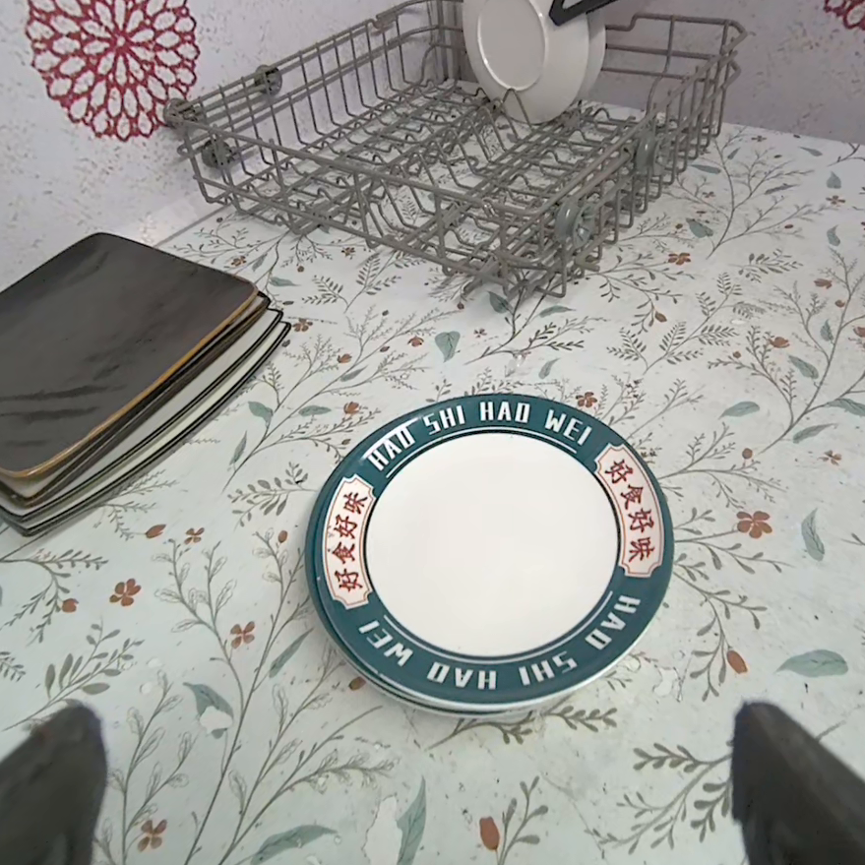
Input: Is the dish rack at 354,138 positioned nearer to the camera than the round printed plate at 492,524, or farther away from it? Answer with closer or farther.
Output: farther
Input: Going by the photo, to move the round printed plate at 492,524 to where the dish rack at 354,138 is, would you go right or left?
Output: left
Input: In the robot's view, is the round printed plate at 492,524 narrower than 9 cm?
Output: No
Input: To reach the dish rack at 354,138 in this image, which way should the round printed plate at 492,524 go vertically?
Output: up
